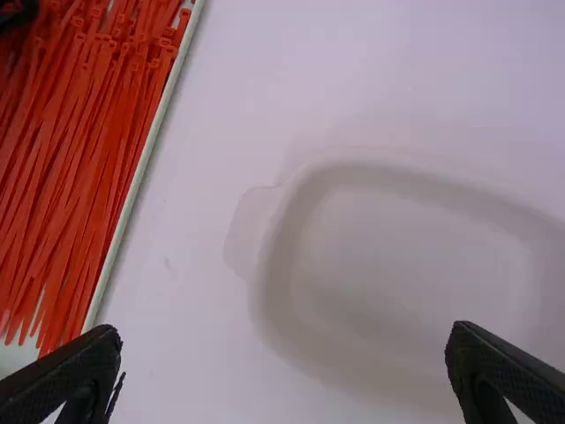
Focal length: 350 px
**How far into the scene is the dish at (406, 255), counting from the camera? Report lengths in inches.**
Looks like 9.4 in.

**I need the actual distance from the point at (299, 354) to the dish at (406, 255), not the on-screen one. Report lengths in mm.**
About 98 mm.

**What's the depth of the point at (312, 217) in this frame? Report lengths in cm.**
It's roughly 25.1 cm from the lens.

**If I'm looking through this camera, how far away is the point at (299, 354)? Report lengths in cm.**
Close to 21.7 cm.

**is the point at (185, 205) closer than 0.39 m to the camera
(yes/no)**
Yes

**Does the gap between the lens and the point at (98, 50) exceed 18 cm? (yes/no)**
Yes

